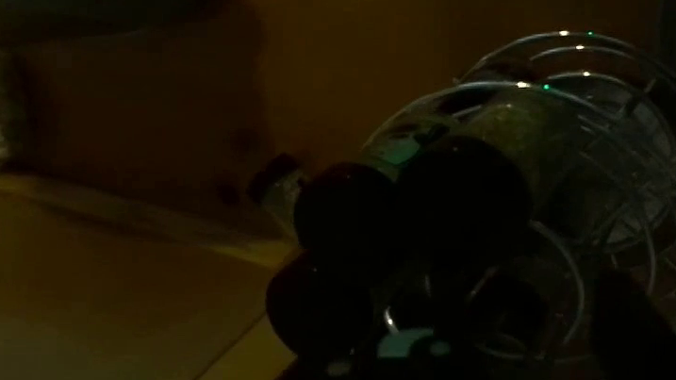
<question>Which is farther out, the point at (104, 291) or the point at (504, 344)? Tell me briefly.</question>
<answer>The point at (104, 291) is further.</answer>
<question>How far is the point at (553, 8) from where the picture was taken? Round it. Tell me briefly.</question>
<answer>The depth is 16 in.</answer>
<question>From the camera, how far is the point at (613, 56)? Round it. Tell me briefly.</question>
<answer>16 in from the camera.</answer>
